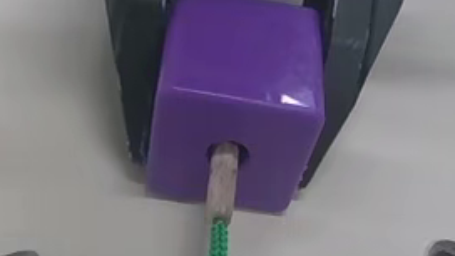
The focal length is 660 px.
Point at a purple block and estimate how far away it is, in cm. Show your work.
Pixel: (241, 59)
Edges: (157, 89), (324, 116)
Span in the image = sqrt((324 - 157)**2 + (116 - 89)**2) = 169 px
Real span ~ 2.7 cm
Depth = focal length * real span / span in the image = 660 * 2.7 / 169 = 10.5 cm
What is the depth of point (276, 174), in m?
0.115
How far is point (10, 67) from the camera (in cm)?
13.9
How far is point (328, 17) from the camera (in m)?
0.119
